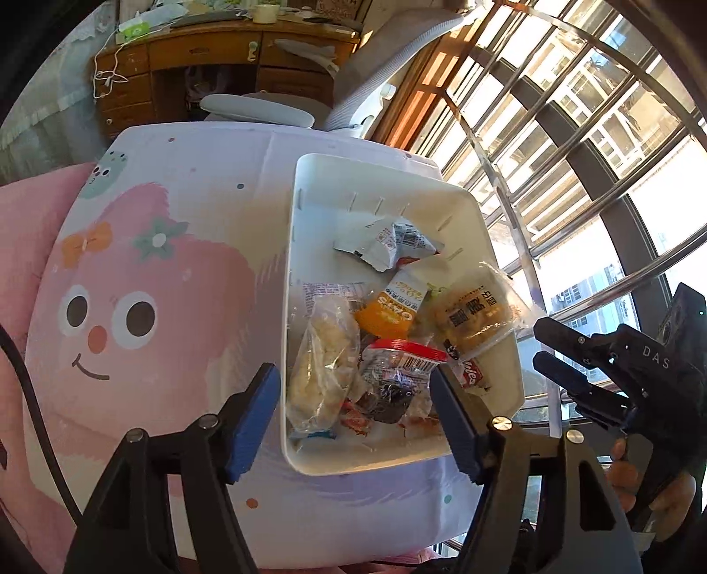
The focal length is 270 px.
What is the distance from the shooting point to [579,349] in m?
0.130

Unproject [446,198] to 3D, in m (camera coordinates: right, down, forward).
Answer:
(0.133, -0.144, 0.350)

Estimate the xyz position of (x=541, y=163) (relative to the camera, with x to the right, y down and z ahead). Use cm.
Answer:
(33.3, -24.0, 34.6)

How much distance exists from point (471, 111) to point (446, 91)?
14.8 cm

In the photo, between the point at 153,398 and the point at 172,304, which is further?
the point at 172,304

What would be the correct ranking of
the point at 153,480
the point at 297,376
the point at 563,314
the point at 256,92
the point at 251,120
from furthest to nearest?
the point at 256,92 → the point at 251,120 → the point at 563,314 → the point at 297,376 → the point at 153,480

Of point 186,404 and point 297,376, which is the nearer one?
point 297,376

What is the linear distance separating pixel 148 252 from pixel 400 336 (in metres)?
0.315

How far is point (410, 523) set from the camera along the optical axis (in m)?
0.237

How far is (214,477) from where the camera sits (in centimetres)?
5.3

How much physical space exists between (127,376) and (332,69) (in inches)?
40.68

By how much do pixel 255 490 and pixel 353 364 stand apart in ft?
0.562

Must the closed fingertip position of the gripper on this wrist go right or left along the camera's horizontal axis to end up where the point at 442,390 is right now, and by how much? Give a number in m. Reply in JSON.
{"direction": "right", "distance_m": 0.036}

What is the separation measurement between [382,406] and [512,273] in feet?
1.173

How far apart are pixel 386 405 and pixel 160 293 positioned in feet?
0.896

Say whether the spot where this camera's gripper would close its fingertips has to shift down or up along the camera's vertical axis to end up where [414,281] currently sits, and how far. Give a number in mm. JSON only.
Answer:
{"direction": "up", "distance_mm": 57}

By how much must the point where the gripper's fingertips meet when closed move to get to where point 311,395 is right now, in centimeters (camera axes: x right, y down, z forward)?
(-3.0, 3.7, 6.4)

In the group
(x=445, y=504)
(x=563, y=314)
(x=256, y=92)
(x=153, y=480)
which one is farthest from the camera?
(x=256, y=92)

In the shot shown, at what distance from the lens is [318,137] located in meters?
0.423

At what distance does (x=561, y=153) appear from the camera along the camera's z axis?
0.957 feet

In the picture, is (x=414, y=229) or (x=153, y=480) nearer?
(x=153, y=480)

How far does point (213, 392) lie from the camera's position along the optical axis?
240 millimetres

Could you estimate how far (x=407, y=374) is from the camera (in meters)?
0.230

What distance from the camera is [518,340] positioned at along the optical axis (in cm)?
39.8

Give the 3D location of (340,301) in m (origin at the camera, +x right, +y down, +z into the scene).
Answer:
(-0.010, 0.002, 0.242)

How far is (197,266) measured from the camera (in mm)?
282

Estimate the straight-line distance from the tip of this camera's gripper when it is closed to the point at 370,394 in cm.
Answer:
11.1
